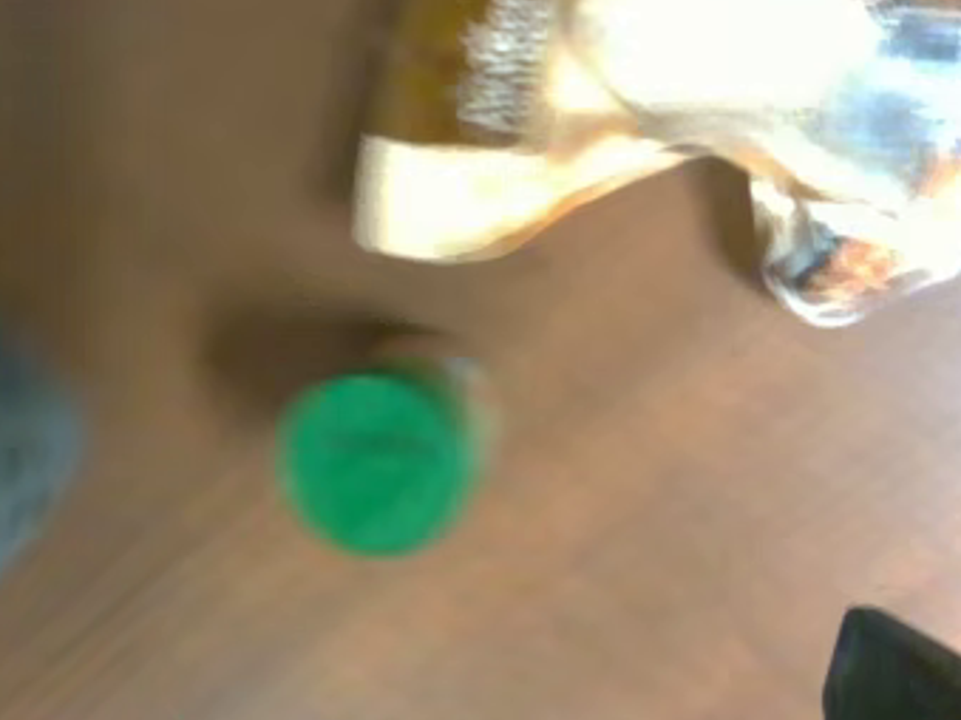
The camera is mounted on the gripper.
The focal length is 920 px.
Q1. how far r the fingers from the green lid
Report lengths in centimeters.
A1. 22.2

